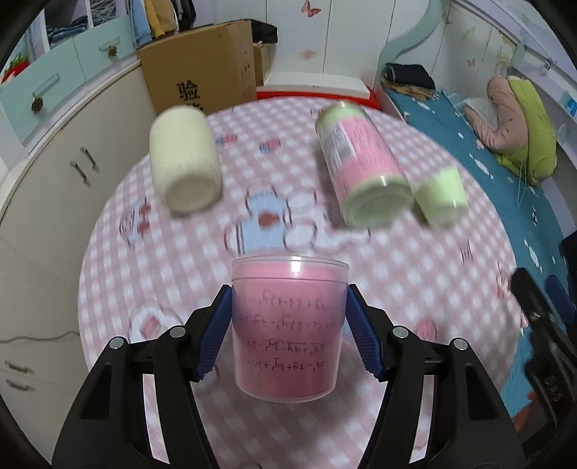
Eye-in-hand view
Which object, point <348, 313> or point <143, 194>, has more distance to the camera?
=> Point <143, 194>.
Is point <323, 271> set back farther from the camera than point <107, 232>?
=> No.
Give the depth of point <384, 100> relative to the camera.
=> 1109 millimeters.
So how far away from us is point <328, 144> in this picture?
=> 205 millimeters.
